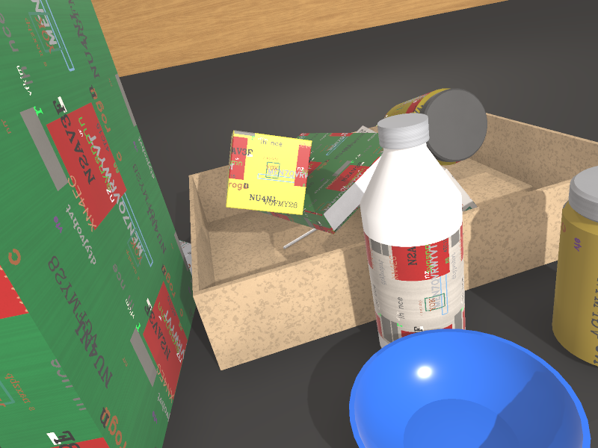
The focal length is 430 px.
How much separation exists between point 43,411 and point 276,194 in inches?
9.12

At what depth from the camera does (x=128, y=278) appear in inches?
11.57

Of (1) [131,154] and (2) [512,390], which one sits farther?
(1) [131,154]

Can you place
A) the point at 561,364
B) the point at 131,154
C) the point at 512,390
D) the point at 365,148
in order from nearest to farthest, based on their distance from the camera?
the point at 512,390, the point at 561,364, the point at 131,154, the point at 365,148

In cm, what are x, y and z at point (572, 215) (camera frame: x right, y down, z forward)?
(16.5, -0.5, 25.9)

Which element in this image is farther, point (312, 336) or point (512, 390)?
point (312, 336)

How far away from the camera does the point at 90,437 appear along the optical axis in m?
0.224

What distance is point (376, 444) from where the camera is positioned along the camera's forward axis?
245 millimetres

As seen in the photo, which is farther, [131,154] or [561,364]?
[131,154]

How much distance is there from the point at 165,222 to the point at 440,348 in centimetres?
25.6

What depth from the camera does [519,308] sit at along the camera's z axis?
1.128 ft

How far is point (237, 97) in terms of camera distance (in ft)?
5.188

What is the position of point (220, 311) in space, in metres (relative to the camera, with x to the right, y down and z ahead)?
(-0.060, 0.066, 0.324)

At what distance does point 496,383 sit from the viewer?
270 millimetres

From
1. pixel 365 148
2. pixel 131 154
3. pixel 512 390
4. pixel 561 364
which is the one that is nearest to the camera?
pixel 512 390

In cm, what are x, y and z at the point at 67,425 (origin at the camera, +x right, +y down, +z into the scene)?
(-11.8, 10.3, 21.9)

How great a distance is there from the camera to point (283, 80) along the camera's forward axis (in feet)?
5.723

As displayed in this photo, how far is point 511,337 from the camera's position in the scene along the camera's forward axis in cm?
31.9

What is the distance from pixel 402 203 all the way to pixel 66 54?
0.755 ft

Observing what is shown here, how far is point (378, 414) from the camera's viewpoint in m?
0.264

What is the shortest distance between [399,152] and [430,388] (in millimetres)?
156

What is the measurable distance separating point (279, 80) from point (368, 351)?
5.249 feet

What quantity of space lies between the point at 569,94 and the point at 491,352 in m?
0.755
